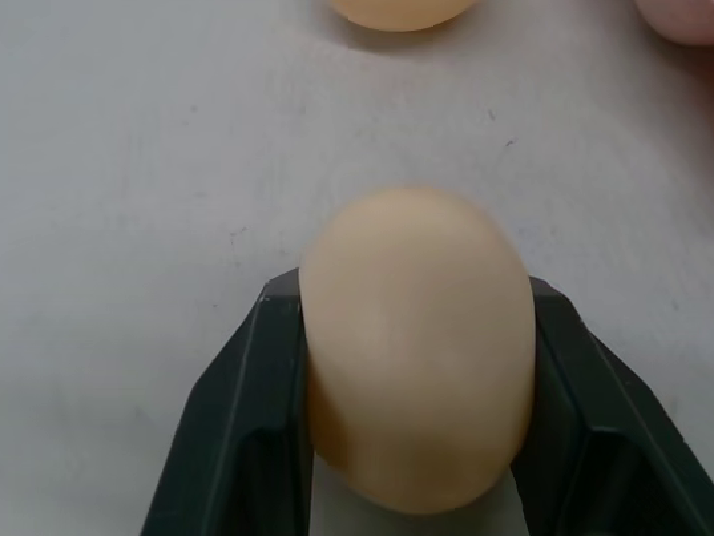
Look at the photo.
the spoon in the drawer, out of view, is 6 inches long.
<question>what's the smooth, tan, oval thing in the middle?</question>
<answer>an egg</answer>
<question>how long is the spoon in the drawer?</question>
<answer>it's 6 inches long.</answer>
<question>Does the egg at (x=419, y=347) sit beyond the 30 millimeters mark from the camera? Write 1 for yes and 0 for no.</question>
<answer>1</answer>
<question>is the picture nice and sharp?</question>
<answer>not really, it's a bit soft and blurry, with fairly dim light.</answer>
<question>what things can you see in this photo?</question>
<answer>eggs, dark gripper fingers, a pale surface</answer>
